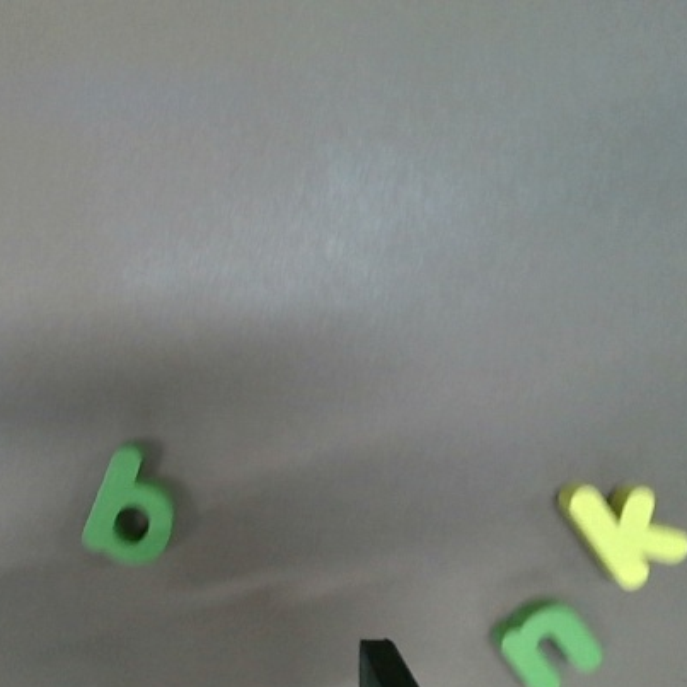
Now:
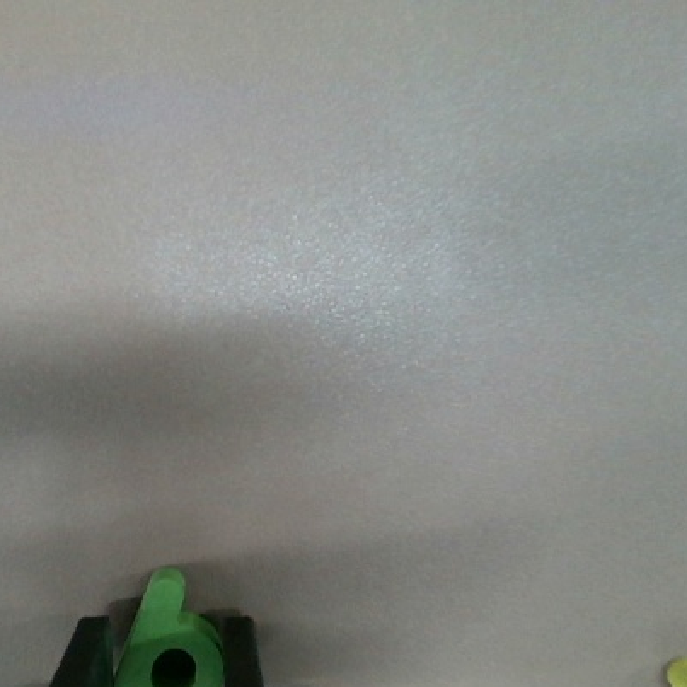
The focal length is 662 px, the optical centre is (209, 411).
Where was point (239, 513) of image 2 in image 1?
[181, 395]
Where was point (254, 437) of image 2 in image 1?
[187, 329]
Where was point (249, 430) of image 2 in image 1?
[182, 324]
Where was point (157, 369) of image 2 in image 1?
[101, 280]
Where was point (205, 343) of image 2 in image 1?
[138, 254]
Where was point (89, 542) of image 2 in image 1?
[61, 431]
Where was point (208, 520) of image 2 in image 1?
[157, 403]
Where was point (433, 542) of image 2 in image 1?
[347, 404]
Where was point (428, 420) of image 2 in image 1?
[331, 300]
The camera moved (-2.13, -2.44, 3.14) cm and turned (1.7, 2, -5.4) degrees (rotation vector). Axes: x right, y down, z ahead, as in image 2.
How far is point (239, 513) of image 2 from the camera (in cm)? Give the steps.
In image 1: (181, 395)
Lens distortion: small
Without the rotation = (181, 395) rotated by (-1.7, -2, 5.4) degrees = (159, 411)
Shift in y = 411 − 513 = -102 px
Pixels from centre = 411 − 411 = 0 px
Depth = (focal length × move down − pixels from centre × move ahead) / shift = (662 × (-2.44) − 0 × 3.14) / (-102) = (-1615.28 − 0) / (-102) = -1615.28 / (-102) = 15.8 cm
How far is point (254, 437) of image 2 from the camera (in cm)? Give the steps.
In image 1: (187, 329)
Lens distortion: small
Without the rotation = (187, 329) rotated by (-1.7, -2, 5.4) degrees = (171, 346)
Shift in y = 346 − 437 = -91 px
Pixels from centre = 346 − 411 = -65 px
Depth = (focal length × move down − pixels from centre × move ahead) / shift = (662 × (-2.44) − (-65) × 3.14) / (-91) = (-1615.28 − (-204.1)) / (-91) = -1411.18 / (-91) = 15.5 cm
